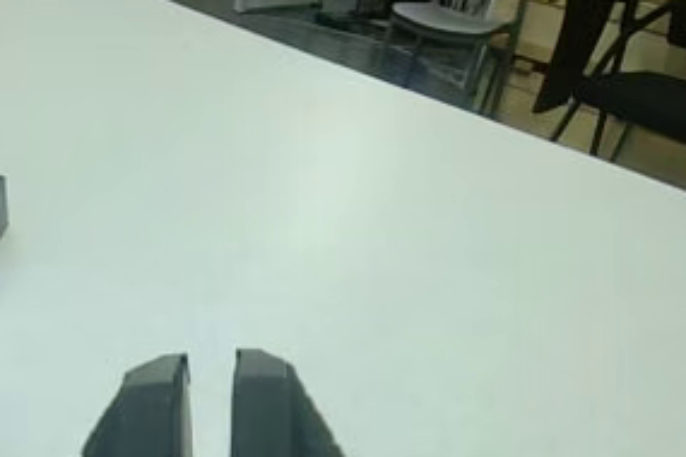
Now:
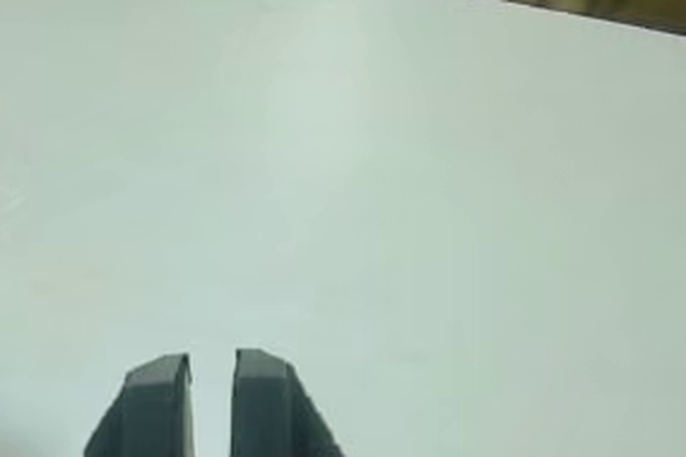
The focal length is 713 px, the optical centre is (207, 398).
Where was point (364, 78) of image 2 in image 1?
[393, 184]
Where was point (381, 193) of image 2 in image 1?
[400, 295]
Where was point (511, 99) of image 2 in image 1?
[528, 228]
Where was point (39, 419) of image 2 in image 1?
out of view
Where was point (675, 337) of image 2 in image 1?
out of view
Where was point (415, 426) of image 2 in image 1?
out of view
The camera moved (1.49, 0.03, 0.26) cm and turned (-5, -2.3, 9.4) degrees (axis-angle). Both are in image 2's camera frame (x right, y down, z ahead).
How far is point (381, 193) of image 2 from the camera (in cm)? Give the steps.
Same point in image 1: (400, 295)
Lens distortion: small
With the camera's turn undone = (400, 295) rotated by (5, 2.3, -9.4) degrees = (410, 195)
Parallax in x = 410 − 381 = 29 px
Pixels from centre = 410 − 207 = 203 px
Depth = (focal length × move right − pixels from centre × move ahead) / parallax = (713 × 1.49 − 203 × 0.26) / 29 = (1062.37 − 52.78) / 29 = 1009.59 / 29 = 34.8 cm
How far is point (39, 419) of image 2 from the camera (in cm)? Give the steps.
Same point in image 1: out of view, so can't triangulate
Depth ≈ 24.8 cm
